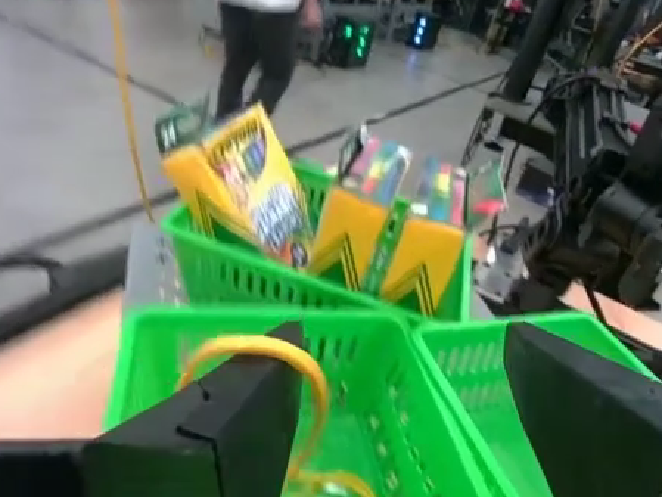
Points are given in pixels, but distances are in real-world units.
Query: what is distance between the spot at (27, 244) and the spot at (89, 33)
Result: approximately 2.96 m
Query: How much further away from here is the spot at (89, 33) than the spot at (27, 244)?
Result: approximately 2.22 m
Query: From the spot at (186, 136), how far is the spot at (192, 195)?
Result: approximately 0.03 m
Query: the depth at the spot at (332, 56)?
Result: approximately 4.93 m
